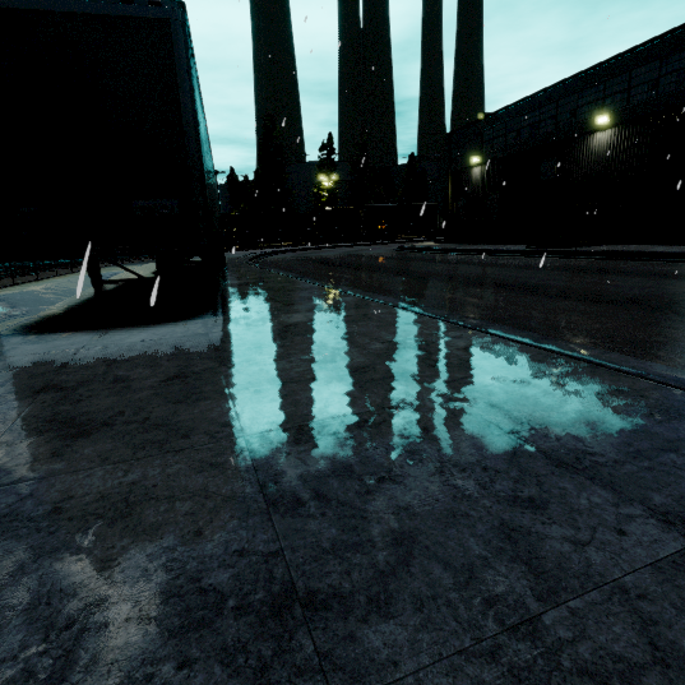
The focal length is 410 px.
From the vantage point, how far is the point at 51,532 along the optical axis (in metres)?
1.47

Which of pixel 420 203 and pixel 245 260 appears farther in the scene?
pixel 420 203

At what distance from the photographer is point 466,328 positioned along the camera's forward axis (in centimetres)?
425

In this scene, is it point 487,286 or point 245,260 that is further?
point 245,260

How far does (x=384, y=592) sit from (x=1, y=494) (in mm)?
1652

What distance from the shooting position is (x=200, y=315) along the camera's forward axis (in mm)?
5718

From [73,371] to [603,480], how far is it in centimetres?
372

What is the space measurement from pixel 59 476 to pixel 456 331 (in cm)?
344

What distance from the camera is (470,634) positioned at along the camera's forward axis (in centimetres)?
105

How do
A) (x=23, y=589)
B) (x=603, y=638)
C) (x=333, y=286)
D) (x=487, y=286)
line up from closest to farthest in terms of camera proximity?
(x=603, y=638) → (x=23, y=589) → (x=333, y=286) → (x=487, y=286)

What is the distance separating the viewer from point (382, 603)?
1140 millimetres

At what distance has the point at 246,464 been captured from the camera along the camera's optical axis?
6.11 feet

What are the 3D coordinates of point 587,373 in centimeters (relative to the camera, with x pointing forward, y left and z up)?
(282, -167, -21)

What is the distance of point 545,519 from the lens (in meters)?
1.44

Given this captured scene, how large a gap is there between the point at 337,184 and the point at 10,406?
7132 centimetres

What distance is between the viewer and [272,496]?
1625mm

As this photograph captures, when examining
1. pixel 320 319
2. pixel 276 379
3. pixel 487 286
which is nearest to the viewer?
pixel 276 379

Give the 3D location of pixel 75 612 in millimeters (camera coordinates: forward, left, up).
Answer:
(1146, 748, -757)

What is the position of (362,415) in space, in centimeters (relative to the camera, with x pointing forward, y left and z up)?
(232, -11, -41)

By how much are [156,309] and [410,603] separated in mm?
6337

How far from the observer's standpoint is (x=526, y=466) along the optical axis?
1763mm

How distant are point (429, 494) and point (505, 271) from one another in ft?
39.4
